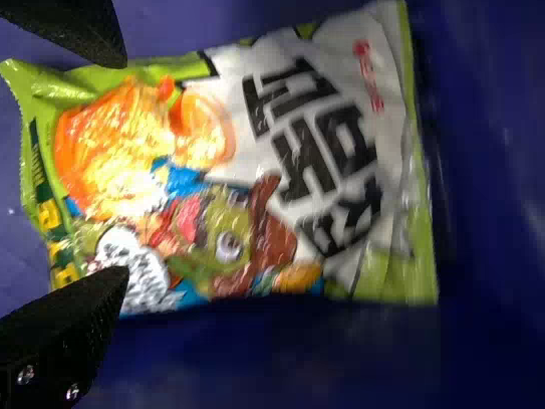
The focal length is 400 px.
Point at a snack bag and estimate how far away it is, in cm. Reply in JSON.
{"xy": [247, 168], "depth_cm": 20.0}
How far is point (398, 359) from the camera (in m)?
0.168
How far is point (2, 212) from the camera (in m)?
0.264
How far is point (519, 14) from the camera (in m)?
0.150
